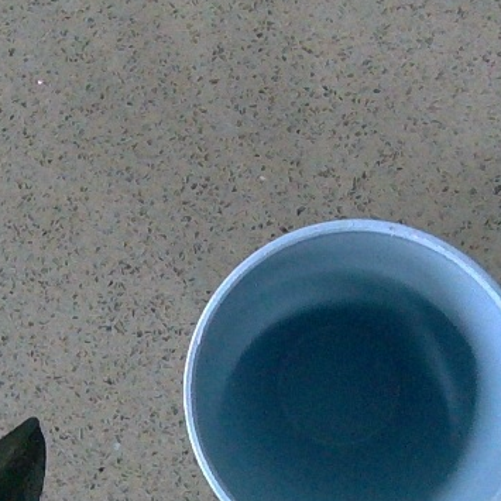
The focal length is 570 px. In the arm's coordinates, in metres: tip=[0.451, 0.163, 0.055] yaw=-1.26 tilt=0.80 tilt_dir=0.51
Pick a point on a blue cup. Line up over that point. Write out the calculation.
Blue cup: pixel (363, 383)
Going straight down, the gripper lands at: (299, 455)
Error right in the image ≈ 0.025 m
Error up in the image ≈ 0.029 m
Image right, in the arm's axes = (cos(yaw), sin(yaw)) = (cos(-1.26), sin(-1.26)) = (0.306, -0.952)
Image up, in the arm's axes = (-sin(yaw), cos(yaw)) = (0.952, 0.306)
Move = error right × image right + error up × image up = 0.025 × (0.306, -0.952) + 0.029 × (0.952, 0.306) = (0.035, -0.015) m
Target = tip + move = (0.451, 0.163) + (0.035, -0.015) = (0.486, 0.148) m
Distance to move = √(0.035² + (-0.015)²) = 0.038 m
Lined up before the move (within 0.02 m)? 0.038 ≥ 0.02, so no
